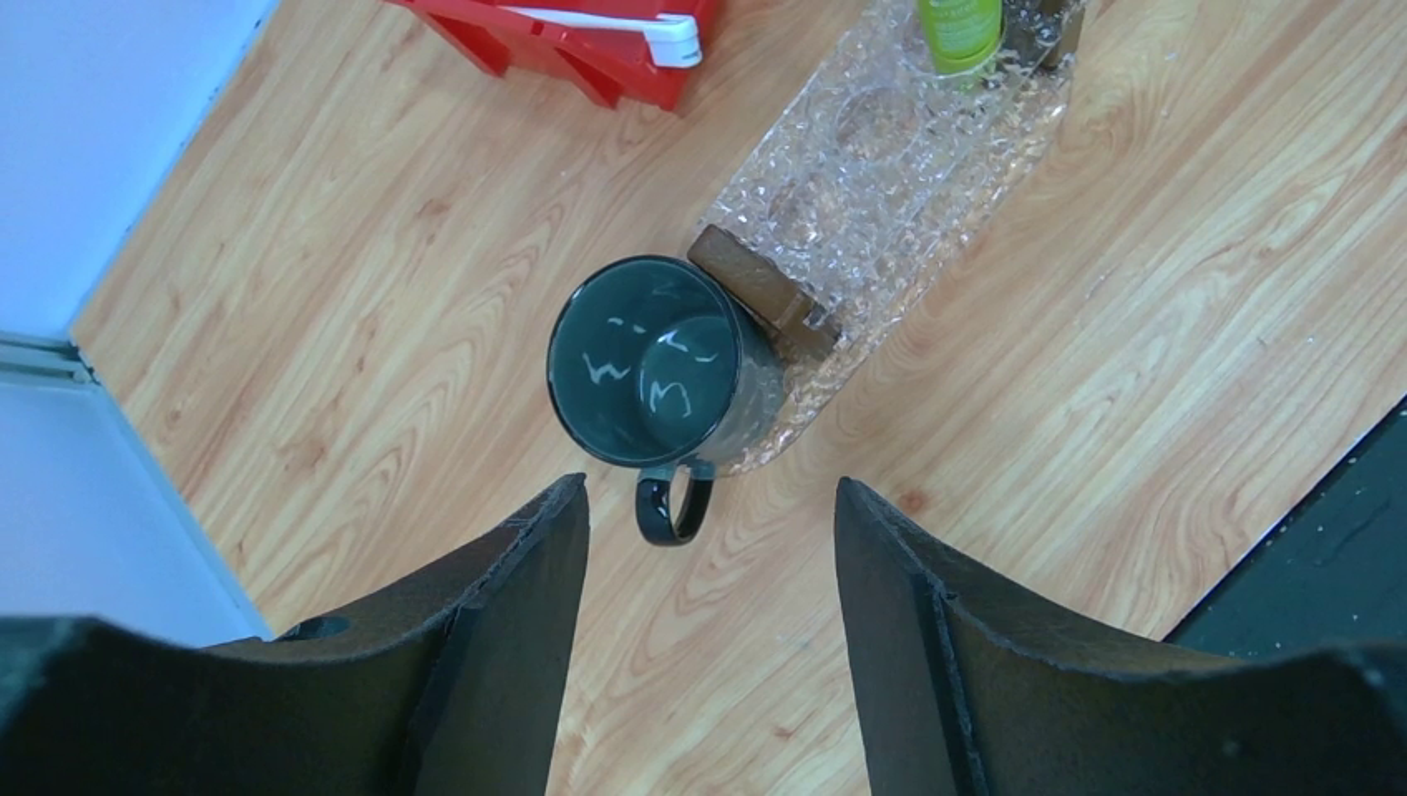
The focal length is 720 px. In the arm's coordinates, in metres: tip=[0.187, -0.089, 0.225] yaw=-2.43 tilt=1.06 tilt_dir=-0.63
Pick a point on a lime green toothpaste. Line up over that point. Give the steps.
Lime green toothpaste: pixel (964, 33)
Where the gripper would land: (876, 493)
Offset right in the picture ≈ 0.051 m
Offset up in the picture ≈ 0.175 m
Picture right, in the arm's axes = (cos(yaw), sin(yaw)) = (cos(-2.43), sin(-2.43)) = (-0.757, -0.653)
Picture up, in the arm's axes = (-sin(yaw), cos(yaw)) = (0.653, -0.757)
Move = offset right · picture right + offset up · picture up = 0.051 · (-0.757, -0.653) + 0.175 · (0.653, -0.757) = (0.076, -0.166) m
New position = tip + move = (0.187, -0.089) + (0.076, -0.166) = (0.263, -0.255) m
Distance to move = √(0.076² + (-0.166)²) = 0.183 m
Lined up to begin with (within 0.02 m)? 0.183 ≥ 0.02, so no
